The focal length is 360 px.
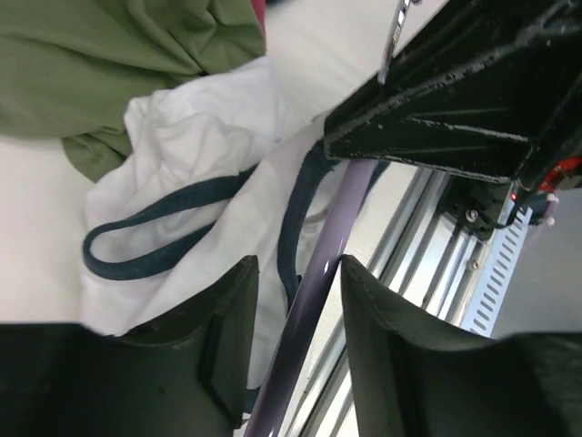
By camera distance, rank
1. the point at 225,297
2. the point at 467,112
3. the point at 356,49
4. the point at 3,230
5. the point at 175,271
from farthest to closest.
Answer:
the point at 356,49 > the point at 3,230 > the point at 175,271 > the point at 467,112 > the point at 225,297

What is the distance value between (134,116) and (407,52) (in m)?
0.216

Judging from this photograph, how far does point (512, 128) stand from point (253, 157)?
17.3 cm

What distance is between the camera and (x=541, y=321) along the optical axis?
400 mm

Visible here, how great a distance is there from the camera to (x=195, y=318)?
0.084 meters

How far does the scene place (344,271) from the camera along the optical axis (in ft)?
0.456

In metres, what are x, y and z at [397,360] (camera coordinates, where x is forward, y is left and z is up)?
(0.068, -0.020, -0.027)

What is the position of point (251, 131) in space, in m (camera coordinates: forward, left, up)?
(0.266, 0.033, 0.066)

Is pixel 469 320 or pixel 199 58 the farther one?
pixel 469 320

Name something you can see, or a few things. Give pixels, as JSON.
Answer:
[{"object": "lavender hanger", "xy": [341, 218]}]

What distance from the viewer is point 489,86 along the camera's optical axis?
0.127 metres

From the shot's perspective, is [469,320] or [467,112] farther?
[469,320]

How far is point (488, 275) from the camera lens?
15.31 inches

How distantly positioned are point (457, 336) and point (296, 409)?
26.8 cm

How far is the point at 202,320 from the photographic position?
83 millimetres

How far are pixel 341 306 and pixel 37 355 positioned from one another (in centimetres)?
31.1

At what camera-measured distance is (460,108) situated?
5.35 inches

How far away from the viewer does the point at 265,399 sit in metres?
0.136
